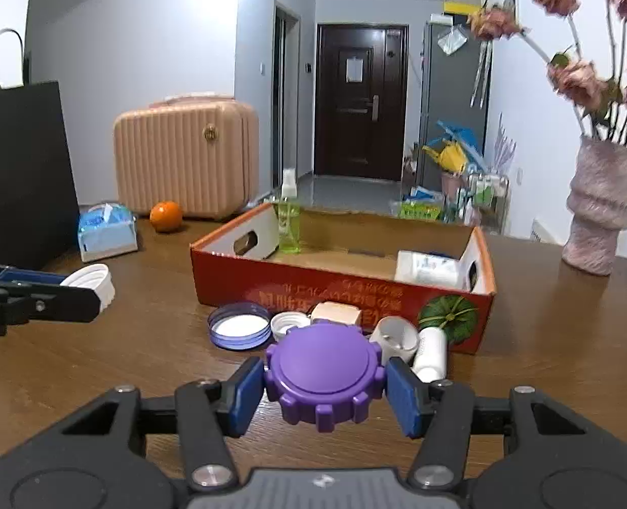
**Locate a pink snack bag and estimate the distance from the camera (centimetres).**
not in this picture

**Give the pixel coordinates of a purple notched lid.**
(322, 372)

**Say the depth of point (336, 0).**
402.3 cm

